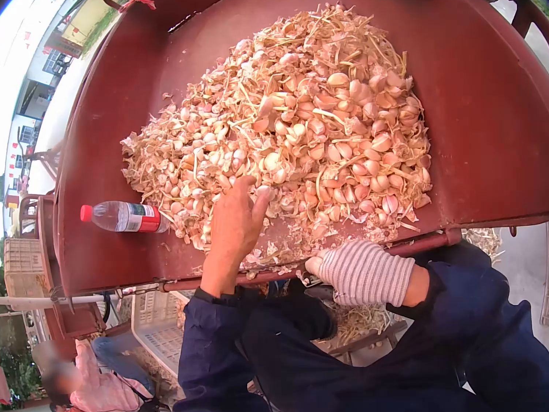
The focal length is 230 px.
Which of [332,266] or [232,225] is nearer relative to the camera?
[332,266]

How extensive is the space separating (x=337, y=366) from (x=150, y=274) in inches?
18.08

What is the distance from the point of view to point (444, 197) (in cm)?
27.2

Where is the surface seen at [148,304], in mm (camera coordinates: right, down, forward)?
(-588, 443, 860)

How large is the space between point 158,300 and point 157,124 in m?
0.86

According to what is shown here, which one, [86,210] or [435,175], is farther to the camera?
[86,210]

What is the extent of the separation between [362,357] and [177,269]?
0.68 m

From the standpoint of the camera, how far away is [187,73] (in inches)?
23.12

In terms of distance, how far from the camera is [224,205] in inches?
11.64

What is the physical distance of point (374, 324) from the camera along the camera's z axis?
630 mm

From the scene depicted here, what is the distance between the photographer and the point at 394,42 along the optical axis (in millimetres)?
243

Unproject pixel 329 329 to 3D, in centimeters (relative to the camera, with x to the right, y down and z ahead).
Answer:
(17.9, 40.1, 64.4)

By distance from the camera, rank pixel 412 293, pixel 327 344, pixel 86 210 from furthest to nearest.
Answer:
pixel 327 344 → pixel 86 210 → pixel 412 293

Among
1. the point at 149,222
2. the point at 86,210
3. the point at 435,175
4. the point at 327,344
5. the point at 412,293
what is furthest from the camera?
the point at 327,344

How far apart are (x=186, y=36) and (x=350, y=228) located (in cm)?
93.1

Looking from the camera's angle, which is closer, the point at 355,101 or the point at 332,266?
the point at 332,266

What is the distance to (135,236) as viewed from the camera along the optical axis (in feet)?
1.41

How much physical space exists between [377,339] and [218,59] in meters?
0.99

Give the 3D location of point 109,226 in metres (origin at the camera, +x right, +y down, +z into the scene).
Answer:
(-0.362, 0.039, 0.398)

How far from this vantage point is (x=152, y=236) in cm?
50.0

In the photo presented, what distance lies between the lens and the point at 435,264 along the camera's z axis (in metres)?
0.22

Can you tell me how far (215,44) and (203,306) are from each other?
0.72m

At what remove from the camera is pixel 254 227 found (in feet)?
0.98
